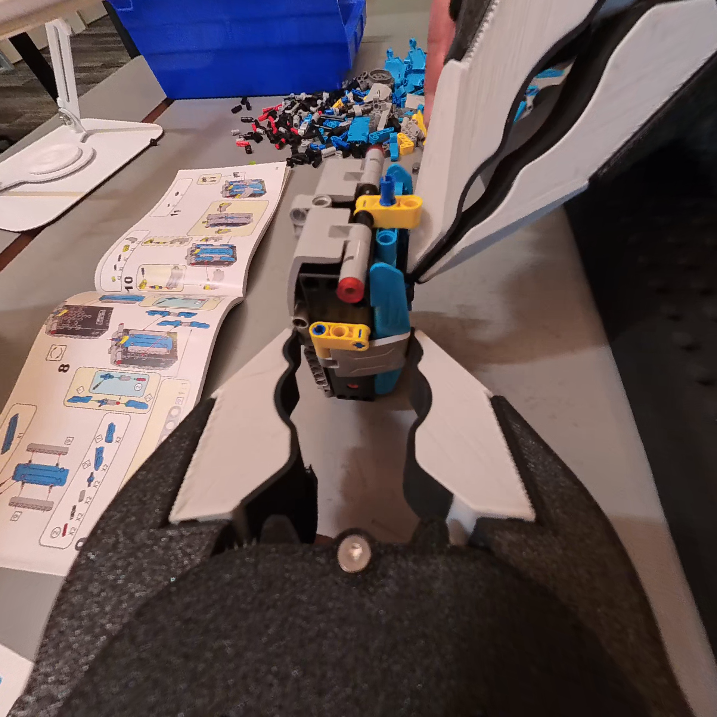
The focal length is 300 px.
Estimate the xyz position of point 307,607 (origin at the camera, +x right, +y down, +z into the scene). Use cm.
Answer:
(-0.8, 3.7, 4.5)

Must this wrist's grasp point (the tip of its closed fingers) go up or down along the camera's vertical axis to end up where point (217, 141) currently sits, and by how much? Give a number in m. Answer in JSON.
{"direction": "up", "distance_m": 0.257}

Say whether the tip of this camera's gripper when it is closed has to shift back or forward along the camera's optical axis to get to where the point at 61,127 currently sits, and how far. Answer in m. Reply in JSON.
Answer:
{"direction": "forward", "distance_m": 0.261}

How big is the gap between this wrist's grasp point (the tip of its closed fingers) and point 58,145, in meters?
0.497

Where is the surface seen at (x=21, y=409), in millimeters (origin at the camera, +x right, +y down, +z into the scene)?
(-215, 33, 192)

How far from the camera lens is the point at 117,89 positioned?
1.602 ft

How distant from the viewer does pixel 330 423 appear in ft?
0.595

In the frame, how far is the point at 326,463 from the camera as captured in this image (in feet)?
0.557

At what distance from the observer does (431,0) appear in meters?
0.641

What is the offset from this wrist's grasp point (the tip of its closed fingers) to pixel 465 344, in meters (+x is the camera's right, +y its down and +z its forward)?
(0.072, 0.005, 0.050)

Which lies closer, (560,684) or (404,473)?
(560,684)

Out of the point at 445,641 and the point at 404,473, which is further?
the point at 404,473

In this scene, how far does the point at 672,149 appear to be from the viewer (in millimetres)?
257

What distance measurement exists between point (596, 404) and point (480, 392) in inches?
5.18

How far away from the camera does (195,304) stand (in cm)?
21.9

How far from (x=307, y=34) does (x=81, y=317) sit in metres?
0.422

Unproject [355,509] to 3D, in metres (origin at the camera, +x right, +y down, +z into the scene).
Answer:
(-0.001, 0.079, 0.157)

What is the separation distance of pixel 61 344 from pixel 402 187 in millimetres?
244

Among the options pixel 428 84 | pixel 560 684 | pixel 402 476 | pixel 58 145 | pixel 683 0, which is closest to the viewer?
pixel 560 684

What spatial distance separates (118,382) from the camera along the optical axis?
0.194 meters

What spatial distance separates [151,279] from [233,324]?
0.277 ft

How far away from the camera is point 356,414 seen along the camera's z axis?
0.601ft

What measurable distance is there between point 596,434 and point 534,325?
0.077 meters

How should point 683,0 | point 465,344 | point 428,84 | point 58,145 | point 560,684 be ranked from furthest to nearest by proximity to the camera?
point 58,145 → point 465,344 → point 428,84 → point 683,0 → point 560,684

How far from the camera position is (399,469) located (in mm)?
165

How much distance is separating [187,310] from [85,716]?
213mm

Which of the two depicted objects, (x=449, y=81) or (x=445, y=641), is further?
(x=449, y=81)
